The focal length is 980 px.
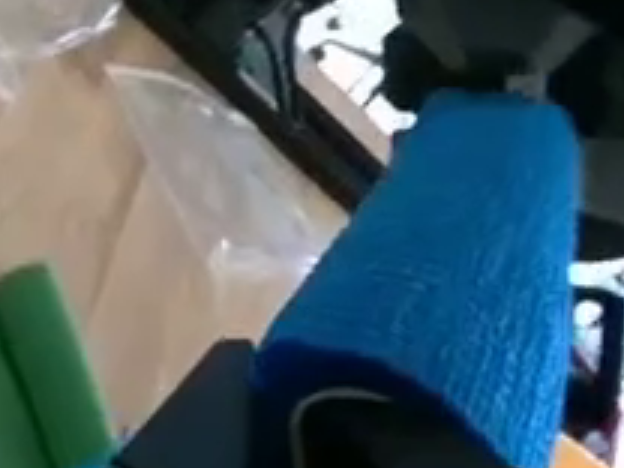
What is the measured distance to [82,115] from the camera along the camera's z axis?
1.738ft

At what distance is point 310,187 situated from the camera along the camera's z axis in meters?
0.71

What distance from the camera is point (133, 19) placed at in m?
0.64

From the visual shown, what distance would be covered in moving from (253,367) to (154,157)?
477mm

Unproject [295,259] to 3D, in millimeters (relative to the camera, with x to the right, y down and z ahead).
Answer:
(-13, 16, 625)

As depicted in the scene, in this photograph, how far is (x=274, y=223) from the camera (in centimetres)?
63.1

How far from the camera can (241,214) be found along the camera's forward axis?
60.1 centimetres

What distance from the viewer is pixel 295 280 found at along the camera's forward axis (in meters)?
0.61

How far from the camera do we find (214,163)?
1.992ft

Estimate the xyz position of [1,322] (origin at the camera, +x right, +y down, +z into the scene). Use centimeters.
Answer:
(-12.9, 3.7, 38.8)

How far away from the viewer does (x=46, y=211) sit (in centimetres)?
46.3

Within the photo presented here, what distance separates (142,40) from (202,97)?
0.06m

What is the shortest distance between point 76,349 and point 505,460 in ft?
1.08

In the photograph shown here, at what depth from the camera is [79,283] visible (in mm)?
452

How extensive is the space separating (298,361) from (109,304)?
383mm

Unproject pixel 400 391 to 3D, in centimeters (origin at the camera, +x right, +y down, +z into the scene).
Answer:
(0.8, 1.4, 8.8)

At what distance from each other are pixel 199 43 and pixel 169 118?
85 mm
